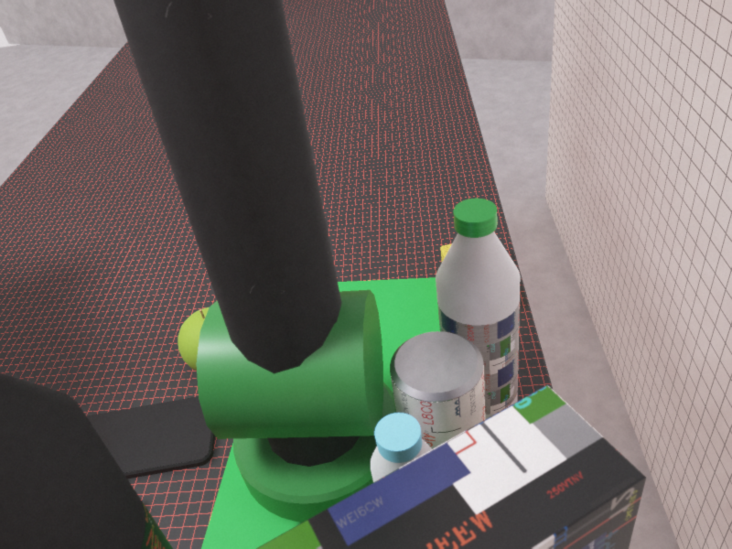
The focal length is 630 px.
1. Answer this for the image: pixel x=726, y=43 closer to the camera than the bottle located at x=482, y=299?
nope
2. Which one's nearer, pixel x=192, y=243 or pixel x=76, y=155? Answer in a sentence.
Pixel x=192, y=243 is in front.
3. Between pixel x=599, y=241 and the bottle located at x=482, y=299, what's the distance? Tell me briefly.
Approximately 128.1 cm.
